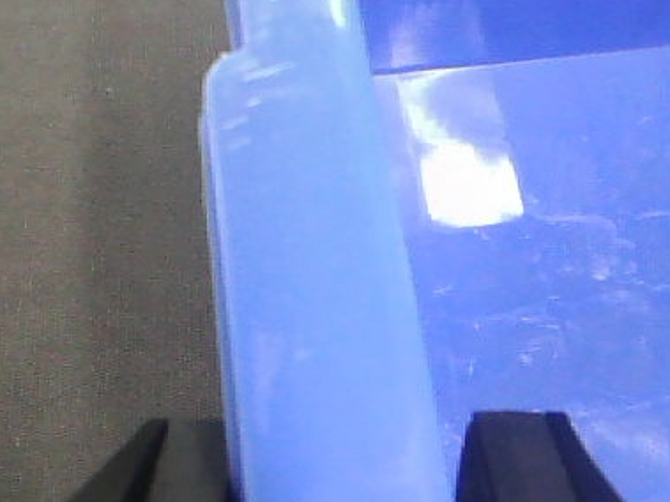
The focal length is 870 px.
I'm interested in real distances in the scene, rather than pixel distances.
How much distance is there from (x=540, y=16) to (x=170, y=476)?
0.243 metres

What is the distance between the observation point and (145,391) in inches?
16.81

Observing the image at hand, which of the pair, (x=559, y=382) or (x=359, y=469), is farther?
(x=559, y=382)

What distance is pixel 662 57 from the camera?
318 millimetres

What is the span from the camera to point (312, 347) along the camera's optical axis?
9.3 cm

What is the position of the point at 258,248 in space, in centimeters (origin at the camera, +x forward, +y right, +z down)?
(9.9, -0.9, 0.0)

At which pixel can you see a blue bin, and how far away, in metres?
(644, 294), 0.286 metres

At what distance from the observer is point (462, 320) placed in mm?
280

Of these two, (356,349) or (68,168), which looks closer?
(356,349)

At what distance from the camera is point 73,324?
44.8 centimetres

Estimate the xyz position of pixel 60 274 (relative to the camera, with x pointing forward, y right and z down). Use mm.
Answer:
(463, -144, 12)

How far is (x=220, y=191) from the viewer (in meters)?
0.102

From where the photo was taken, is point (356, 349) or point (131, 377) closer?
point (356, 349)

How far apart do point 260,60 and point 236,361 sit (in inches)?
1.56

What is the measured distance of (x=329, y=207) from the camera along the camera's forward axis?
0.101 m

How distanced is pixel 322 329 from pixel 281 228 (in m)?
0.013

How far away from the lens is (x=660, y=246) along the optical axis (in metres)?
0.293
